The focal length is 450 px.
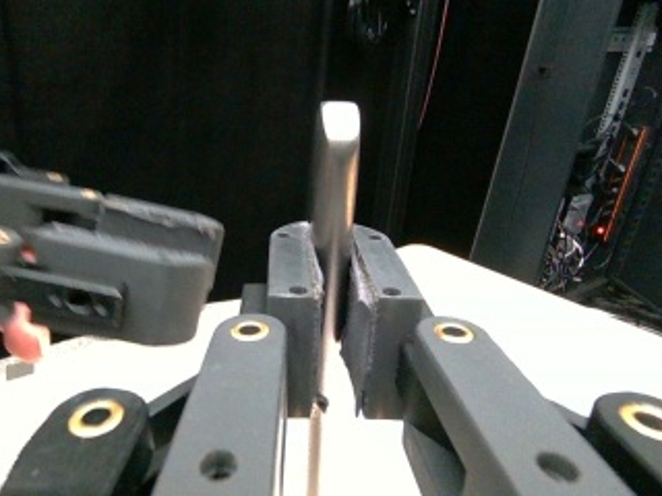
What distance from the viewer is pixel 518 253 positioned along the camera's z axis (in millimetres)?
1536

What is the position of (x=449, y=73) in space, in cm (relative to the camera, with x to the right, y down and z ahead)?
(34.3, -51.1, 135.1)

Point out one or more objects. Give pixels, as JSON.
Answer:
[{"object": "table knife", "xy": [338, 156]}]

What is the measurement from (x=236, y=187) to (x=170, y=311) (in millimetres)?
1197

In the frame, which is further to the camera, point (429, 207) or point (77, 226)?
point (429, 207)

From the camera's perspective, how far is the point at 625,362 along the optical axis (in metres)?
0.429

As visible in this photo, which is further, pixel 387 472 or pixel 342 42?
pixel 342 42

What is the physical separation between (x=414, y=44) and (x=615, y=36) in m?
0.829

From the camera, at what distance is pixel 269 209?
135.9 centimetres

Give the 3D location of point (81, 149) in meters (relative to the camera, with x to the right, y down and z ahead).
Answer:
(-0.568, -0.224, 0.968)

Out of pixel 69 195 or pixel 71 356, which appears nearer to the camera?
pixel 69 195

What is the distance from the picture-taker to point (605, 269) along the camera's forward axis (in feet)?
6.086

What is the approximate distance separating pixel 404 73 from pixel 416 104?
101 mm

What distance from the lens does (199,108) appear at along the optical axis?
3.680ft

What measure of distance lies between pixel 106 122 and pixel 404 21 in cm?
87.8

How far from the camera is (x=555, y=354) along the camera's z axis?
0.430 metres

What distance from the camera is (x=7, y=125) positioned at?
861 millimetres

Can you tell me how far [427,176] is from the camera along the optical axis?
1.476 meters
